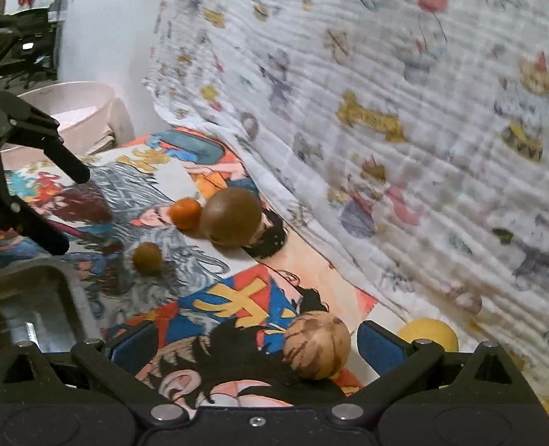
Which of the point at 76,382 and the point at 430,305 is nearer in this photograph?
the point at 76,382

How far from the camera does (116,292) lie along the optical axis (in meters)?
0.22

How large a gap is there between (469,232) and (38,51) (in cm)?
403.8

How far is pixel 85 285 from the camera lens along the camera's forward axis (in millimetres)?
217

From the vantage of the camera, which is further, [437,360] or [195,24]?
[195,24]

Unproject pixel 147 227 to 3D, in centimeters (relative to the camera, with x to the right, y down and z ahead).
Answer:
(-12.7, 0.3, 29.3)

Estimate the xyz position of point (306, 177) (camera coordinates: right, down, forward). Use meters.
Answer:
(0.034, -0.049, 0.328)

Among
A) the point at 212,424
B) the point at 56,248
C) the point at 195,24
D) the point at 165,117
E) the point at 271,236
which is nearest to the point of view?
the point at 212,424

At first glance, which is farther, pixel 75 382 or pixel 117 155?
pixel 117 155

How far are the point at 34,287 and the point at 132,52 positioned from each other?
77.7 centimetres

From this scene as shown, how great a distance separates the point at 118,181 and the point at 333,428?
0.35 metres

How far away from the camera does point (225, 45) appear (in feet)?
1.27

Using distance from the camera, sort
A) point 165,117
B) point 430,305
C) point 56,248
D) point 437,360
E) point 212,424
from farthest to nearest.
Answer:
point 165,117, point 430,305, point 56,248, point 437,360, point 212,424

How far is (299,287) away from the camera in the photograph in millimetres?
286

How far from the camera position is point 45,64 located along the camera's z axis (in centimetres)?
261.1

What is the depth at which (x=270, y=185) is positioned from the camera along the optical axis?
359 mm

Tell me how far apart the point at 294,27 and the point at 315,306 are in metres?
0.29

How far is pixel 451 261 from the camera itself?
9.21 inches

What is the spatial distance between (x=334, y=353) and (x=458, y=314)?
13.8cm

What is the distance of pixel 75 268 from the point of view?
0.23 metres

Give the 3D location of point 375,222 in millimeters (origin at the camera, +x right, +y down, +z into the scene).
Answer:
(96, -2, 282)

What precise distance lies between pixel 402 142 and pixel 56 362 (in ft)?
0.89

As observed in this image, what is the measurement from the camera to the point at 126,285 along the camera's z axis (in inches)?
9.15
